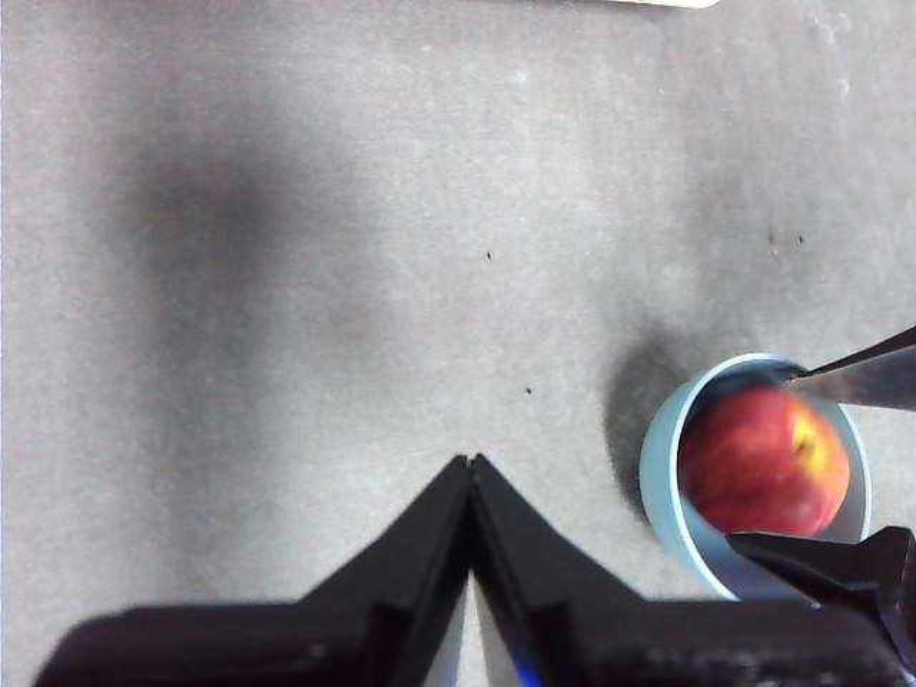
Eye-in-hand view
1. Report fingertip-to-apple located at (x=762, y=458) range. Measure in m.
0.216
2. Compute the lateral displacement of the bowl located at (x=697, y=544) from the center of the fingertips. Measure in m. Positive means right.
0.108
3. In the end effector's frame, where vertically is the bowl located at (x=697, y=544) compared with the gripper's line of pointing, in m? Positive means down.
0.127
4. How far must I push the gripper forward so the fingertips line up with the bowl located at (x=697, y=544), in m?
0.152
